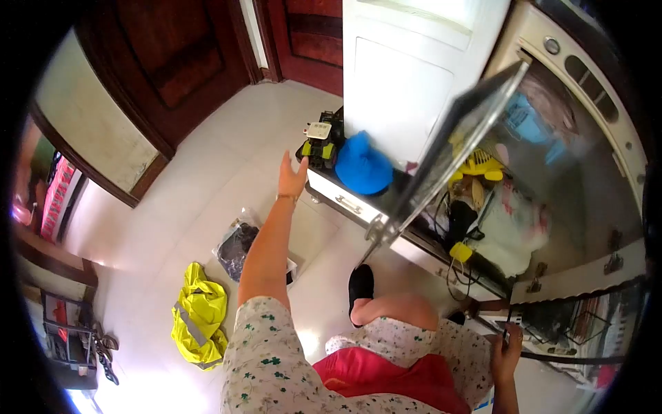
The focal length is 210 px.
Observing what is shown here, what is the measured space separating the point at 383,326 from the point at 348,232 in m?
0.445

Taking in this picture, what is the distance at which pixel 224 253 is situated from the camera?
734mm

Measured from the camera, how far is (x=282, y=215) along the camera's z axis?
0.413 metres

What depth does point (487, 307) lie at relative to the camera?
57.7 cm

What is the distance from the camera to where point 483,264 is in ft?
1.641

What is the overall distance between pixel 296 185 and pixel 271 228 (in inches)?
5.02

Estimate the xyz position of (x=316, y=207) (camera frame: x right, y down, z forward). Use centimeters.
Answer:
(-8.8, -2.1, 88.8)

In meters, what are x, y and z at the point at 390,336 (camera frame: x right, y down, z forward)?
(0.097, 0.226, 0.328)

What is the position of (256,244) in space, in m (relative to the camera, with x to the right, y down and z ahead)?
(-0.141, 0.057, 0.350)

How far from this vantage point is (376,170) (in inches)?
22.41

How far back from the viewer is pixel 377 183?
575 millimetres

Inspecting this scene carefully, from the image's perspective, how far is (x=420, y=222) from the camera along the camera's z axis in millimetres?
552

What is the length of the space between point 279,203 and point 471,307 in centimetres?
81.1

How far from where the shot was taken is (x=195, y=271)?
0.767 meters

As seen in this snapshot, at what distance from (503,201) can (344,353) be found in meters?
0.643

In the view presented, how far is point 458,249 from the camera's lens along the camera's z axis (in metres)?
0.494

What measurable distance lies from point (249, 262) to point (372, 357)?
0.278 metres
